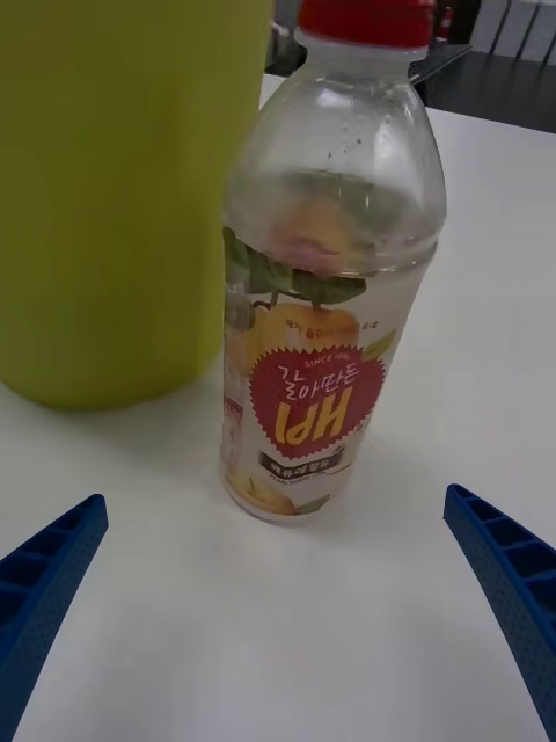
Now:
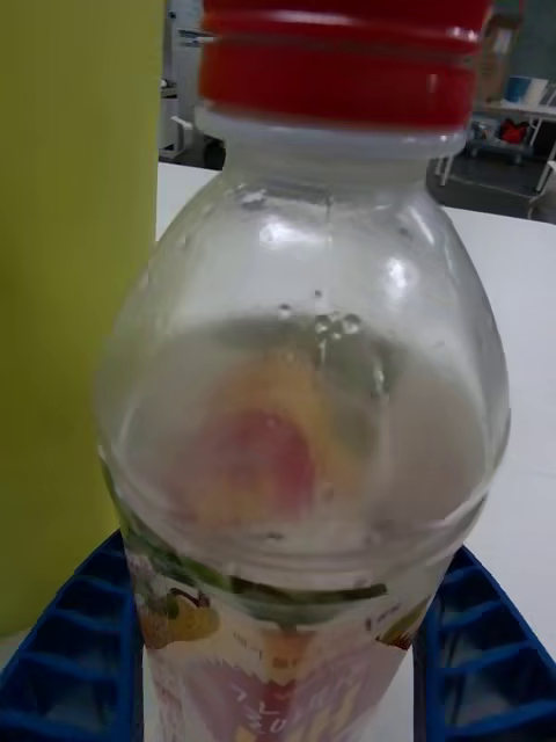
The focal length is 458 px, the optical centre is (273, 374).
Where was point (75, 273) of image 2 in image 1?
[207, 138]
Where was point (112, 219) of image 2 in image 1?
[233, 103]
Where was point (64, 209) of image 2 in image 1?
[206, 92]
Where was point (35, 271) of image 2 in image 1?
[185, 133]
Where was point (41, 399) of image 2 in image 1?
[175, 226]
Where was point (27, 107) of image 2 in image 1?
[195, 21]
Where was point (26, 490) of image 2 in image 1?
[157, 294]
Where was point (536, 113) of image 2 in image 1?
out of view
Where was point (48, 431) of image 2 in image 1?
[176, 252]
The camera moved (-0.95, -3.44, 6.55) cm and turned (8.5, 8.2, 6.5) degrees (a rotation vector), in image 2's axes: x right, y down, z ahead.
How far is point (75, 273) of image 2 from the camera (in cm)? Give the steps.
Match in image 1: (207, 138)
Lens distortion: small
Corrected for the turn = (207, 138) rotated by (-8.5, -8.2, -6.5) degrees = (122, 224)
Parallax in y = 224 - 273 = -49 px
Pixels from centre = 224 - 374 = -150 px
Depth = (focal length * move down - pixels from centre * move ahead) / parallax = (458 * (-3.44) - (-150) * 6.55) / (-49) = (-1575.52 - (-982.5)) / (-49) = -593.02 / (-49) = 12.1 cm
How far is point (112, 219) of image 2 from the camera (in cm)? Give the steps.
Match in image 1: (233, 103)
Lens distortion: small
Corrected for the turn = (233, 103) rotated by (-8.5, -8.2, -6.5) degrees = (145, 192)
Parallax in x = 145 - 112 = 33 px
Pixels from centre = 145 - 273 = -128 px
Depth = (focal length * move right - pixels from centre * move ahead) / parallax = (458 * (-0.95) - (-128) * 6.55) / 33 = (-435.1 - (-838.4)) / 33 = 403.3 / 33 = 12.2 cm
